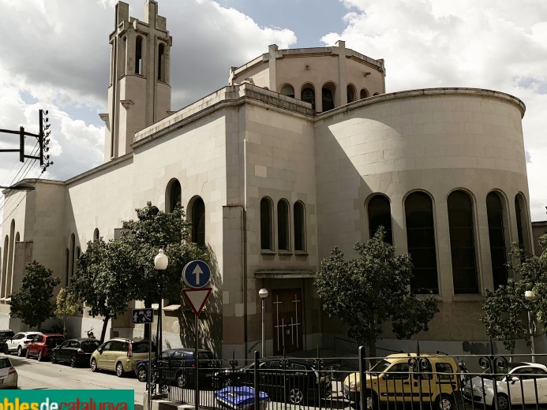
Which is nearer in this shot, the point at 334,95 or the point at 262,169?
the point at 262,169

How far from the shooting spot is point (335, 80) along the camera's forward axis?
2982cm

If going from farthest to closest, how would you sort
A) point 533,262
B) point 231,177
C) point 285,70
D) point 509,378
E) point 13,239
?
1. point 13,239
2. point 285,70
3. point 231,177
4. point 533,262
5. point 509,378

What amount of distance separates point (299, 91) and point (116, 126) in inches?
699

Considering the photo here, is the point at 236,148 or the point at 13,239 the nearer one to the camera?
the point at 236,148

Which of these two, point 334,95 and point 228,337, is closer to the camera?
point 228,337

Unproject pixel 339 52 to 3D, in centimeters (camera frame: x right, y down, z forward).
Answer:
(429, -1002, 2997)

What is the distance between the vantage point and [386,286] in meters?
17.1

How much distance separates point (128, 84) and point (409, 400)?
33289 mm

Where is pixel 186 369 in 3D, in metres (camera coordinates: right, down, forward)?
(-2.28, 4.30, 12.00)

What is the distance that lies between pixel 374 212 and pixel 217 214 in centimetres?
756

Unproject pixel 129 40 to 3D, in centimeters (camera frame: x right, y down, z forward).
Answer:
(-1227, -1406, 3860)

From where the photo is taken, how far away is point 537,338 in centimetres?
2088

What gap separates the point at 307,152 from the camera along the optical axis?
2427cm

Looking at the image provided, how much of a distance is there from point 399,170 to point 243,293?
9163 millimetres

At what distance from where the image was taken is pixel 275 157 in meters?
22.6

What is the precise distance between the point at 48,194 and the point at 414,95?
33034 millimetres

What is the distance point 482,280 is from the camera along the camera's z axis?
66.8 feet

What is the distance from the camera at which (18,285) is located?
1487 inches

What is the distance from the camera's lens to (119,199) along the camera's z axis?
107 ft

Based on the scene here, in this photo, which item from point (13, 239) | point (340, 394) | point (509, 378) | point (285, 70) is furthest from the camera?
point (13, 239)

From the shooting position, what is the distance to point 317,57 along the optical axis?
29974 millimetres

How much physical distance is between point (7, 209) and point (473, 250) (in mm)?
42184
